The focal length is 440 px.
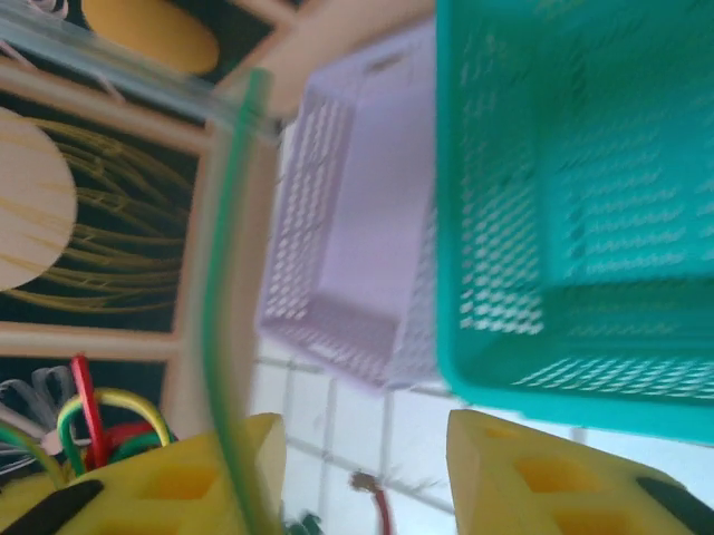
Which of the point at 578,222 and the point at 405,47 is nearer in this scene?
the point at 578,222

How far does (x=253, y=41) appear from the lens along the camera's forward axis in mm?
610

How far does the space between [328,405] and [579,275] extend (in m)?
0.34

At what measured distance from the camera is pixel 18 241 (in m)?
0.59

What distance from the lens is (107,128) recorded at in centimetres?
66.6

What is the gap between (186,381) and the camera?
0.72 m

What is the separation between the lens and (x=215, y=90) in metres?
0.74

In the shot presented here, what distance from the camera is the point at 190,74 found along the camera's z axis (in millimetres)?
705

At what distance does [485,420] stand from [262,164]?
790 mm

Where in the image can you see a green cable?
(223, 279)

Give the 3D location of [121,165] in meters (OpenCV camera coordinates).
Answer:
(-0.364, -0.165, 0.676)

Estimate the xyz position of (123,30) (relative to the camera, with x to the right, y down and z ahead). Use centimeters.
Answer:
(-32.9, -34.1, 61.5)

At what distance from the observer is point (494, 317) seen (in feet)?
1.05

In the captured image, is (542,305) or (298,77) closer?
(542,305)

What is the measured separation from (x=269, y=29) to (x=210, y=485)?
63.3cm

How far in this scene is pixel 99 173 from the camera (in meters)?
0.66

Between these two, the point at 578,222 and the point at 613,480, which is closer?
the point at 613,480

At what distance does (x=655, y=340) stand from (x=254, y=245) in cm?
63.1
